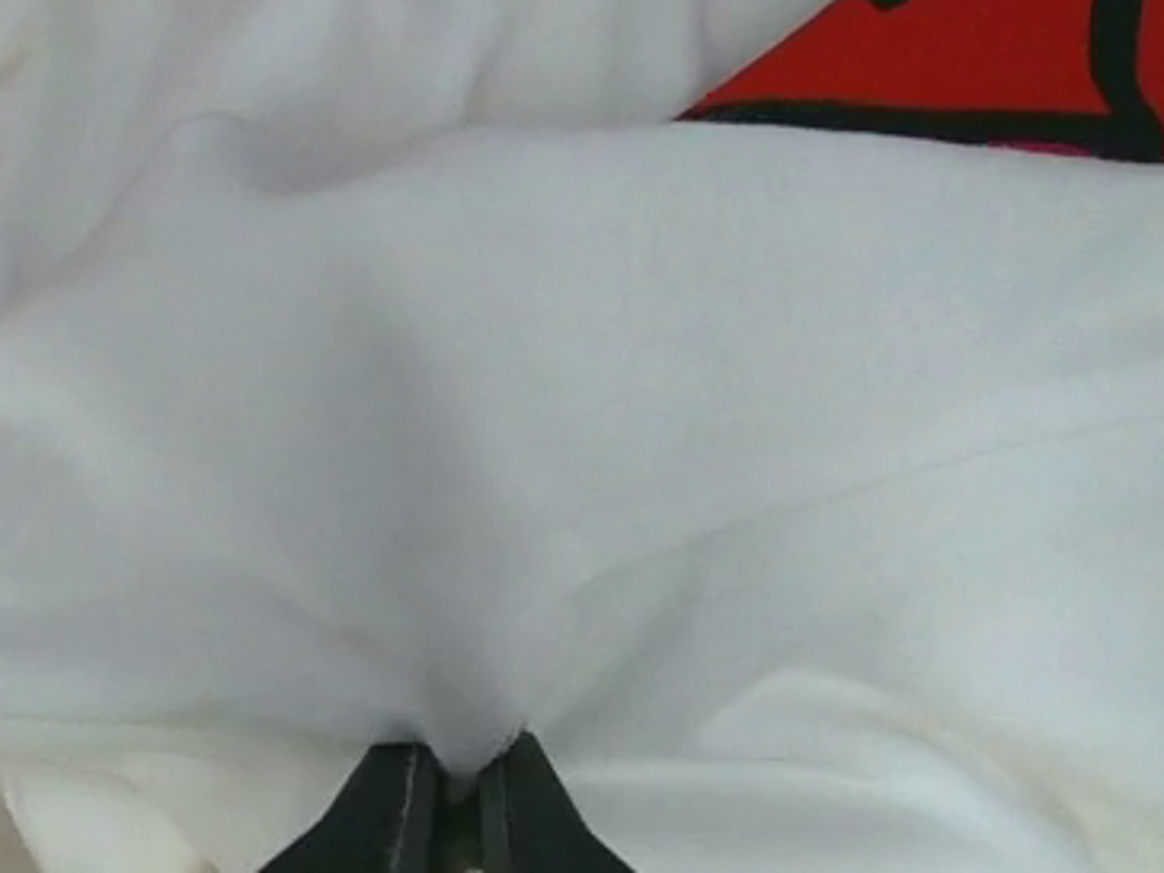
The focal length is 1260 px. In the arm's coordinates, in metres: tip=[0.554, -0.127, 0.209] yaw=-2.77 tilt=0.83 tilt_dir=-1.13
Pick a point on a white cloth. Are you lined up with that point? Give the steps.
White cloth: pixel (970, 554)
Spot straight below the gripper: (457, 753)
Gap right in the picture ≈ 0.059 m
Gap up in the picture ≈ 0.025 m
Picture right, in the arm's axes = (cos(yaw), sin(yaw)) = (cos(-2.77), sin(-2.77)) = (-0.932, -0.363)
Picture up, in the arm's axes = (-sin(yaw), cos(yaw)) = (0.363, -0.932)
Move = gap right · picture right + gap up · picture up = 0.059 · (-0.932, -0.363) + 0.025 · (0.363, -0.932) = (-0.046, -0.045) m
Target = tip + move = (0.554, -0.127) + (-0.046, -0.045) = (0.508, -0.172) m
Distance to move = √((-0.046)² + (-0.045)²) = 0.064 m
Lined up (within 0.02 m)? 0.064 ≥ 0.02, so no
